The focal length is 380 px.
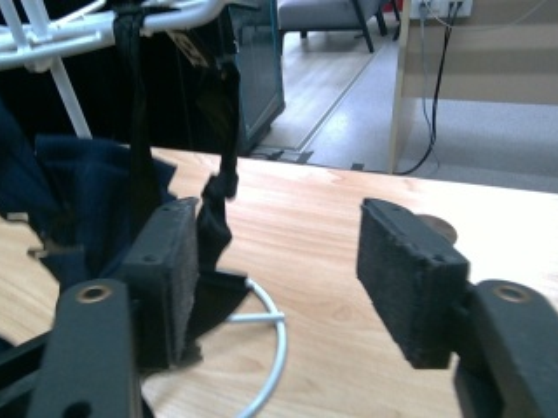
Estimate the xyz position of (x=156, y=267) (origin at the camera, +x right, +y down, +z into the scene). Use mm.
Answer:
(-22, 11, 67)

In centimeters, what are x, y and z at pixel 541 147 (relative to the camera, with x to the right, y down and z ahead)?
(108.6, -25.7, 165.7)

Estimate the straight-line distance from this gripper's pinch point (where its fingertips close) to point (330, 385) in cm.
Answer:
15.5

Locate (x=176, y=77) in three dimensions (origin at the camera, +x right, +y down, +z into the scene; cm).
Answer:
(-35.5, -45.8, 129.1)

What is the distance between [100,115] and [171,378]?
126.9 cm

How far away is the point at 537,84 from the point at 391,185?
44.45 inches

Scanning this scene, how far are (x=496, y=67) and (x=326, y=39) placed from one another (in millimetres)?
2501

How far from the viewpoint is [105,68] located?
126.4 cm

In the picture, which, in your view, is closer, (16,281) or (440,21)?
(16,281)

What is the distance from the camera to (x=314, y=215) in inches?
14.28

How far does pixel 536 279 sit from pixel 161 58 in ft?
4.220

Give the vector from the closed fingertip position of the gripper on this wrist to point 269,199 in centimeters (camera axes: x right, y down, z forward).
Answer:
(-1.0, -1.6, 27.5)

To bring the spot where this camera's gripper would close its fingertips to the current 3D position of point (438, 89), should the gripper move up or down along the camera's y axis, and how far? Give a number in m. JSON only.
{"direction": "up", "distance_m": 0.407}

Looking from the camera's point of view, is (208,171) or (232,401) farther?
(208,171)

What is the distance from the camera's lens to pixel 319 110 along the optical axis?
7.255ft

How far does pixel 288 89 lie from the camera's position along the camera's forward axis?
2.526m

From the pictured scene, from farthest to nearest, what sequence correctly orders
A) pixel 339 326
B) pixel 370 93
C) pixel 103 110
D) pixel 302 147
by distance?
pixel 370 93 → pixel 302 147 → pixel 103 110 → pixel 339 326

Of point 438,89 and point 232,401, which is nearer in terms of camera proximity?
point 232,401

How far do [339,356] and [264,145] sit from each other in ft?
5.735

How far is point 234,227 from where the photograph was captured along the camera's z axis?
0.356 metres

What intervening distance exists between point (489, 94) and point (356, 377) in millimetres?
1317

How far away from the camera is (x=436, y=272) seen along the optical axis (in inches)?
2.85

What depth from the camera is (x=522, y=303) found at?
69mm

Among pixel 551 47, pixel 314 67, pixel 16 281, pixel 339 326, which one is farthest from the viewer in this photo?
pixel 314 67

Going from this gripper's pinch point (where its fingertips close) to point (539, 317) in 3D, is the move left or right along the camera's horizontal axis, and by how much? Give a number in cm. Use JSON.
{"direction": "right", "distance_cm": 4.3}

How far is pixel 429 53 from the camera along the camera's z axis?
1.262m

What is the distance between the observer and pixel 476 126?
6.097ft
